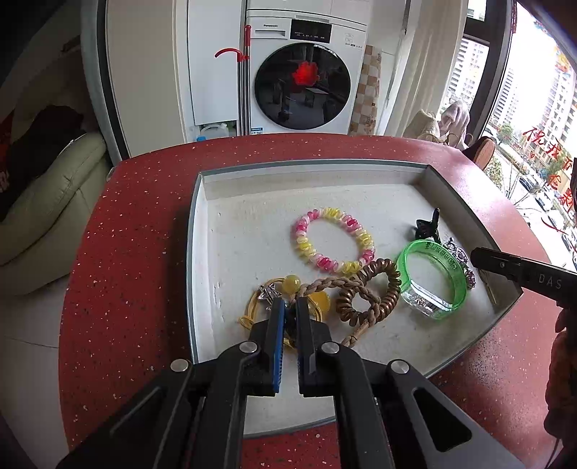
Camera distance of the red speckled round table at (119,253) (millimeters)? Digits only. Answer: 172
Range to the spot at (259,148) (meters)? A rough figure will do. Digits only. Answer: 0.30
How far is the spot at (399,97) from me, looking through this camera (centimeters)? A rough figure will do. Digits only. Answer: 91
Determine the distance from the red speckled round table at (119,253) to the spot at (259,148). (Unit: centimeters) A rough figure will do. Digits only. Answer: 23
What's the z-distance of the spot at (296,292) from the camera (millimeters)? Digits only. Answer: 152
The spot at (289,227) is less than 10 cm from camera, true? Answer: nope
